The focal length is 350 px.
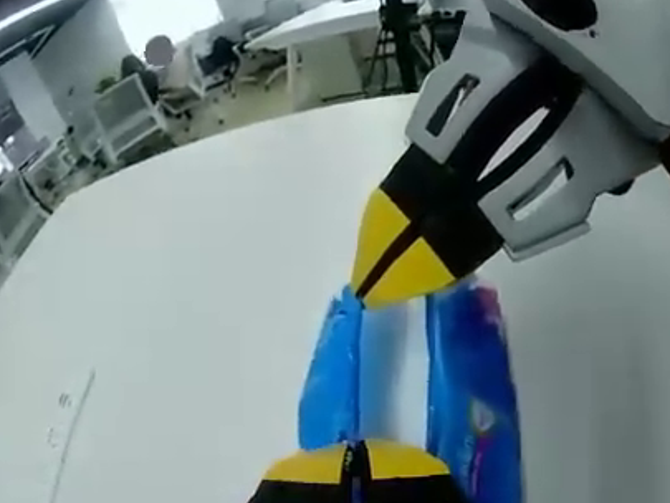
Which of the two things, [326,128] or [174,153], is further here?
[174,153]

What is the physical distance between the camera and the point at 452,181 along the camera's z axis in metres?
0.117

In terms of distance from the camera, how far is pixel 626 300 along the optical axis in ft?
0.572

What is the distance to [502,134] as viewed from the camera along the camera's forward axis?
0.112 meters

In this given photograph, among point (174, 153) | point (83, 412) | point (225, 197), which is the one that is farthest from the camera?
point (174, 153)

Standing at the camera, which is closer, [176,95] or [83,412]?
[83,412]

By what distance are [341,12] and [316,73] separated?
2.230 feet

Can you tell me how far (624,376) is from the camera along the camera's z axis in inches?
5.63

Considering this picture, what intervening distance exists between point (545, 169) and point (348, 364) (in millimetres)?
105

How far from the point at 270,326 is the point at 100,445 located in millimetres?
181

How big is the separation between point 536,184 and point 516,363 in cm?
12.2

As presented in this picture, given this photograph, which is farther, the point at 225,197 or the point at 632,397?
the point at 225,197

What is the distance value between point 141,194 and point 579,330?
0.591 meters

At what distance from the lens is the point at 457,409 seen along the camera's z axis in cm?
11.7

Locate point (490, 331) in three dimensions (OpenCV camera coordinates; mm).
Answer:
(71, 35, 145)

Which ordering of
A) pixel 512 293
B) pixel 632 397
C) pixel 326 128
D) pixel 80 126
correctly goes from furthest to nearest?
1. pixel 80 126
2. pixel 326 128
3. pixel 512 293
4. pixel 632 397

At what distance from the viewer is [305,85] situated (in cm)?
241.6

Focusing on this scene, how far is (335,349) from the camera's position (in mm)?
146

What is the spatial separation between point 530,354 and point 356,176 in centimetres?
23.8

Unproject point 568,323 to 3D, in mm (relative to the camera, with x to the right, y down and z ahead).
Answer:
(145, 41, 180)

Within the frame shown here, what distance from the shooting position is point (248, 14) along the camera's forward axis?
3.669m

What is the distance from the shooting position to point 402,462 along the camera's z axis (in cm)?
8.2

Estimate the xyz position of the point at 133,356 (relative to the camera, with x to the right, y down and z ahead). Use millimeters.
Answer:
(-179, 87, 262)
